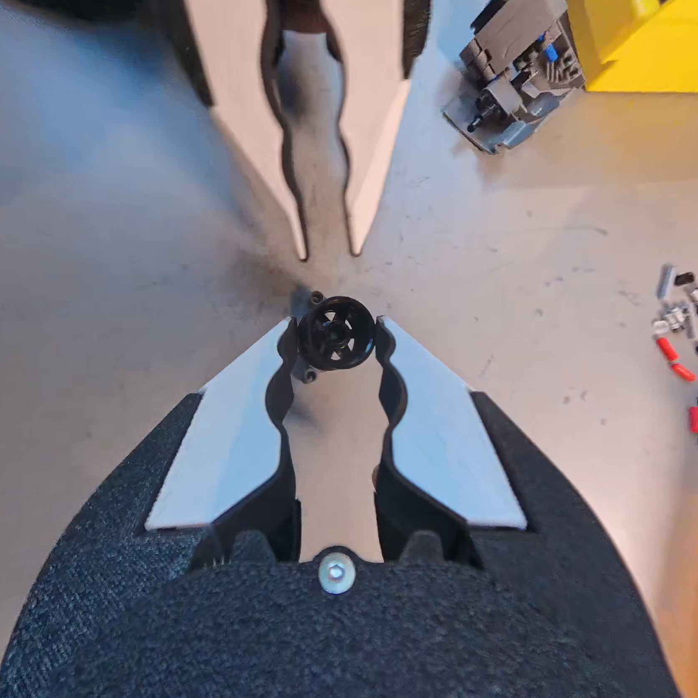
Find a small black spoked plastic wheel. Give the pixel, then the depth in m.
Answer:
[335, 334], 0.142 m

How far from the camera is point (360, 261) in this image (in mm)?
190

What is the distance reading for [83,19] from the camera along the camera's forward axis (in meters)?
0.175

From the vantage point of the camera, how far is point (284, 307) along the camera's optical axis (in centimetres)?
17.7

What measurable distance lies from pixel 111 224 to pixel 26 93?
7.7cm

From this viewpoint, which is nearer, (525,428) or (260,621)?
(260,621)

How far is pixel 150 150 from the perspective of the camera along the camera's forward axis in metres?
0.173

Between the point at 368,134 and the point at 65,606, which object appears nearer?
the point at 65,606

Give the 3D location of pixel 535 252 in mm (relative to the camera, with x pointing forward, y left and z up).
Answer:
(215, -116, 59)

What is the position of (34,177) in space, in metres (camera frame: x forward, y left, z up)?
(0.160, 0.152, 0.082)

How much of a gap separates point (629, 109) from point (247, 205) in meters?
0.278

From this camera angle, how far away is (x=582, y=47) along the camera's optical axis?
23.5 centimetres

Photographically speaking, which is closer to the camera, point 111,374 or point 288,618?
point 288,618

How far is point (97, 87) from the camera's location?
0.172 meters

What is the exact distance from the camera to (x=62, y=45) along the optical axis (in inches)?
6.75

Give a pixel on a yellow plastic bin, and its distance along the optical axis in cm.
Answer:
(656, 39), 20.1 cm

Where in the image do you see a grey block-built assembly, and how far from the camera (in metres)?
[517, 70], 0.217 metres

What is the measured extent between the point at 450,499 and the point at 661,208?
0.956 feet

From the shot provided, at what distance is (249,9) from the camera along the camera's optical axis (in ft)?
0.351

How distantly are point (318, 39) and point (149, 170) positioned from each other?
0.422ft
